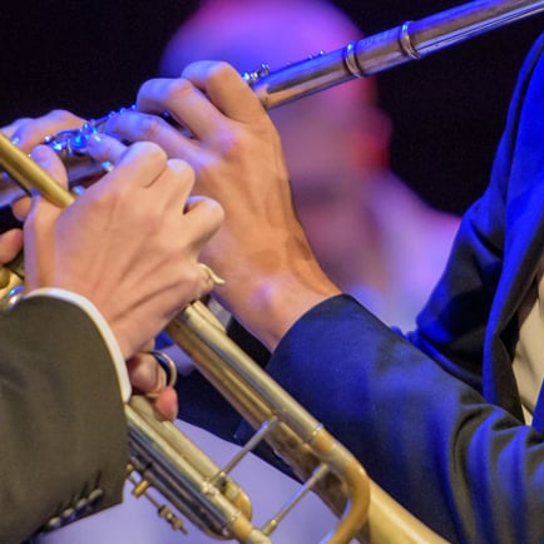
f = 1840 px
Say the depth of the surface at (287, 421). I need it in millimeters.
1240
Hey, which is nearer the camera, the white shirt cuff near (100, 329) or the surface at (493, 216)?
white shirt cuff near (100, 329)
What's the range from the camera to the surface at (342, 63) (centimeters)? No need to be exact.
136
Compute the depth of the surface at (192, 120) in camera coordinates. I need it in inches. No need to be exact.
54
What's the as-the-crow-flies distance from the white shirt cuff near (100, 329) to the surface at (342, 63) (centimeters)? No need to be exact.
35
